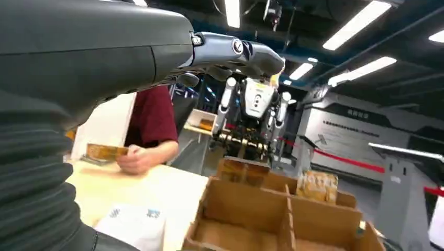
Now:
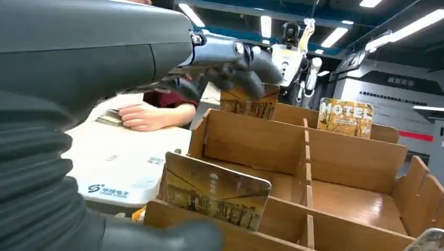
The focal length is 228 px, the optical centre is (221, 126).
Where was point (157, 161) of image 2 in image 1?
[155, 215]
